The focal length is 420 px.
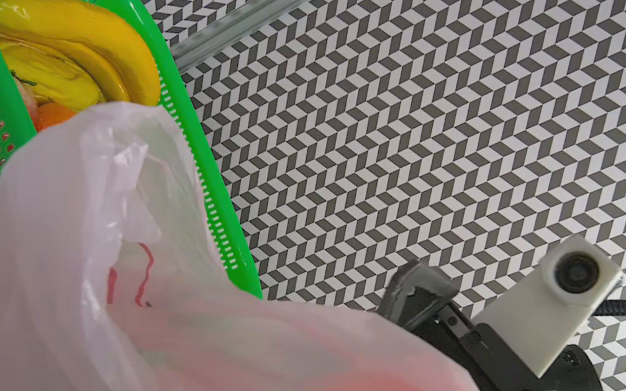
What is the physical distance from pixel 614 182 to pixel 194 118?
614mm

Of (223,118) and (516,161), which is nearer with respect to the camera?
(516,161)

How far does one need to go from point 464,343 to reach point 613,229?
0.553m

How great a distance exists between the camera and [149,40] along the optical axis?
470mm

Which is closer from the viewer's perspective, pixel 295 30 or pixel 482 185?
pixel 482 185

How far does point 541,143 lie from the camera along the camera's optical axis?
26.57 inches

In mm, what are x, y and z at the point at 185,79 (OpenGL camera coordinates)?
(-230, 190, -797)

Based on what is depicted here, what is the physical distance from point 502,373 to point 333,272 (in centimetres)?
50.6

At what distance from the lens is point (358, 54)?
0.742 metres

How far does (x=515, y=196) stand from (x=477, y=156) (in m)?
0.083

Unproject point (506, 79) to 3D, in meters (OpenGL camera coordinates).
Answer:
(0.303, 0.163, -0.692)

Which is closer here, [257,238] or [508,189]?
[508,189]

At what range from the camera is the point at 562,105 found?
67.3cm

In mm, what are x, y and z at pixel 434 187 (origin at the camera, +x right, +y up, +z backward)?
(201, 7, -701)

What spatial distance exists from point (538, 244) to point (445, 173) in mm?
177

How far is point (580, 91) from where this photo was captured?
670mm

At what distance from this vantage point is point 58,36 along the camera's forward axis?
347 mm

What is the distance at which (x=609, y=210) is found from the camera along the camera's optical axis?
0.649 meters

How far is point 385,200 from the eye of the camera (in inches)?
28.17

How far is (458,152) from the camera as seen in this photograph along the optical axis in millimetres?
698

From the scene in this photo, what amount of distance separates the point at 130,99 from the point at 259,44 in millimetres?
376
